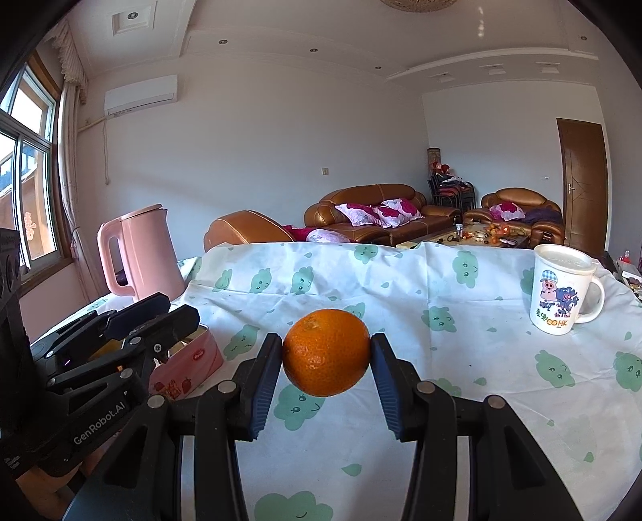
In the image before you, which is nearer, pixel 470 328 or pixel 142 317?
pixel 142 317

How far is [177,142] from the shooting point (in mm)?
1884

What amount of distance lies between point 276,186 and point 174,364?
268.9 cm

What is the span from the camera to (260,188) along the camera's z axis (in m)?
2.531

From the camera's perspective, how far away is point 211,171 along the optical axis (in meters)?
2.179

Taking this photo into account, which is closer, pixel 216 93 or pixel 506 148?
pixel 216 93

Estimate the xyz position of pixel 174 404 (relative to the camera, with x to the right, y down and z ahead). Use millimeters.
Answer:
(-53, 45, 66)

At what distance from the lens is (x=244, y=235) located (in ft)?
4.485

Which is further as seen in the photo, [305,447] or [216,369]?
[216,369]

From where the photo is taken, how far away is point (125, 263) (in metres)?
0.407

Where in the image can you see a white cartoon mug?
[559,290]

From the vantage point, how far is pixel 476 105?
286.9 cm

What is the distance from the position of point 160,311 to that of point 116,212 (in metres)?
2.516

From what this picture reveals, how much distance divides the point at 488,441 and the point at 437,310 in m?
0.289

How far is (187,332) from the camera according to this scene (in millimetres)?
132

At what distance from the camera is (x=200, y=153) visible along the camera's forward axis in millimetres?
2056

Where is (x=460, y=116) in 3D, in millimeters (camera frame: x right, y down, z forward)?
(2439, -2863, 3217)

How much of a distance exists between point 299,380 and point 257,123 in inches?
114.42

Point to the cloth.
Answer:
(441, 380)
